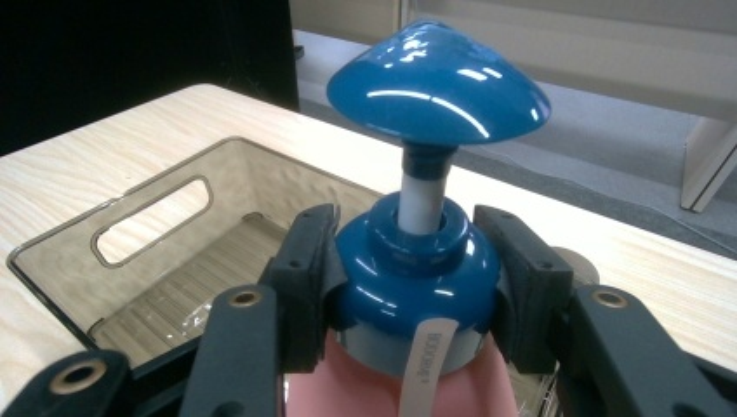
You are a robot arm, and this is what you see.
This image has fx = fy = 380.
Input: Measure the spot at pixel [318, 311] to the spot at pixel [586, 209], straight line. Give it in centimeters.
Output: 156.5
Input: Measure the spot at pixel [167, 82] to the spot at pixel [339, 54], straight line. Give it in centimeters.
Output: 167.6
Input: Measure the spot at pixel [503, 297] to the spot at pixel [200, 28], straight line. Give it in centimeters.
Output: 128.2
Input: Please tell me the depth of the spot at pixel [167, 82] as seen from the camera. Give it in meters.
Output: 1.065
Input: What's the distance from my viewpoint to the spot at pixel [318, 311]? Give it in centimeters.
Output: 7.4
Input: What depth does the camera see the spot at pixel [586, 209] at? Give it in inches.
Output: 55.2
